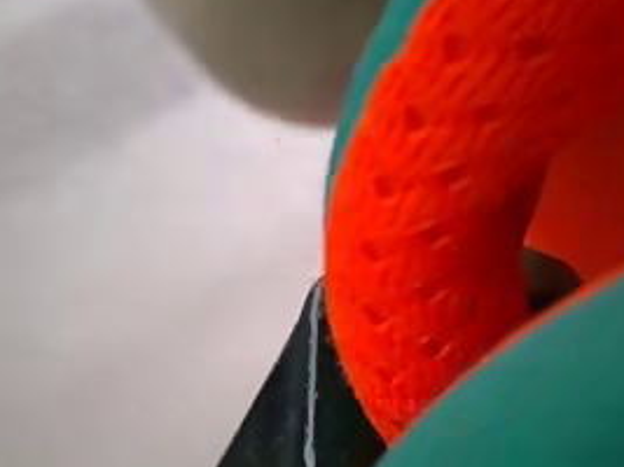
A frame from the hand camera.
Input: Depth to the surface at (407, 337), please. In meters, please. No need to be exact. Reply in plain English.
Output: Maybe 0.07 metres.
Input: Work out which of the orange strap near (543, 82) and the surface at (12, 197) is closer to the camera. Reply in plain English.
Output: Looks like the orange strap near (543, 82).
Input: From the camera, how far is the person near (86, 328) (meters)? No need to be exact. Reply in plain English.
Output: I don't see a person.
